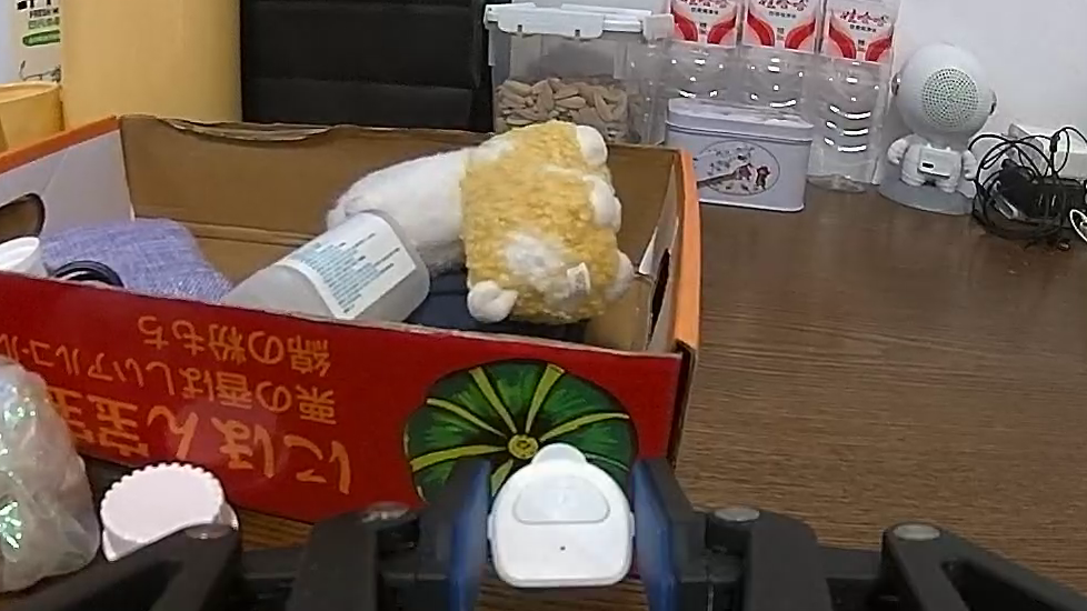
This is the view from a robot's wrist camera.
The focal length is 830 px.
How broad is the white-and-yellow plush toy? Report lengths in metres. 0.054
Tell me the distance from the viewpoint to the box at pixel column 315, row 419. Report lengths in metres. 0.207
